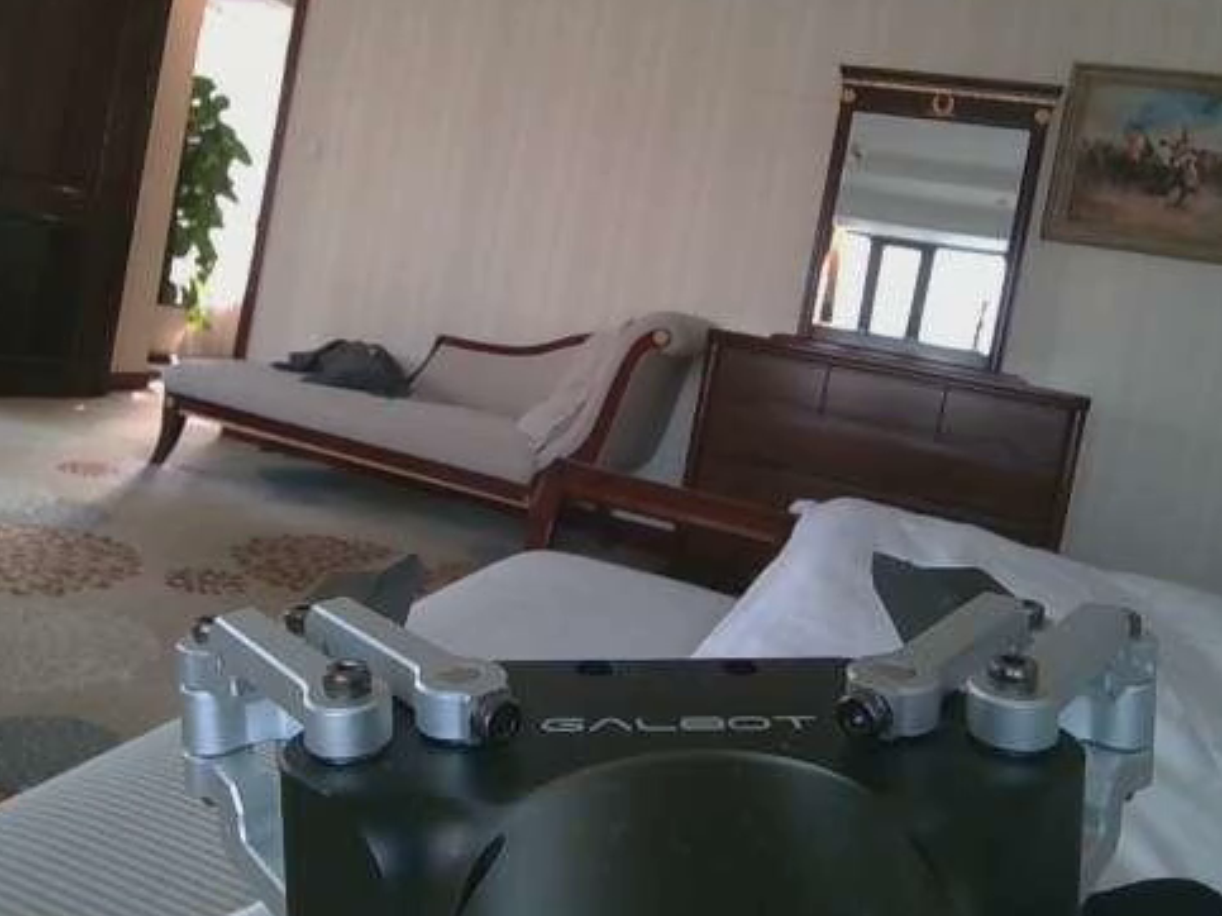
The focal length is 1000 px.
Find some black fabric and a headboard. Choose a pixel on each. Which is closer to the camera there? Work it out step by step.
Black fabric: at (345, 363), depth ≈ 380.8 cm
Headboard: at (800, 418), depth ≈ 315.0 cm
Comparison: 315.0 < 380.8
Answer: headboard
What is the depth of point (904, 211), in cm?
348.2
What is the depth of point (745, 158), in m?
3.702
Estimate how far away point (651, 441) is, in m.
3.413
